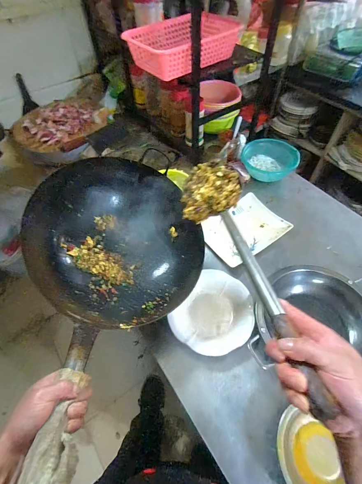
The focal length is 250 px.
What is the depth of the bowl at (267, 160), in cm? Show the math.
Edges: (240, 160), (300, 160)
Physical span ~ 22.3 cm
Span in the image = 300 - 240 = 60 px
Depth = focal length * physical span / span in the image = 250 * 22.3 / 60 = 92.9 cm
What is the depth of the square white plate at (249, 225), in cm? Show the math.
Edges: (212, 250), (272, 211)
Physical span ~ 22.8 cm
Span in the image = sqrt((272 - 212)**2 + (250 - 211)**2) = 72 px
Depth = focal length * physical span / span in the image = 250 * 22.8 / 72 = 79.2 cm
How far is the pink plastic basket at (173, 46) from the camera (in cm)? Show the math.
Edges: (132, 57), (242, 27)
Physical span ~ 36.2 cm
Span in the image = sqrt((242 - 132)**2 + (57 - 27)**2) = 114 px
Depth = focal length * physical span / span in the image = 250 * 36.2 / 114 = 79.4 cm
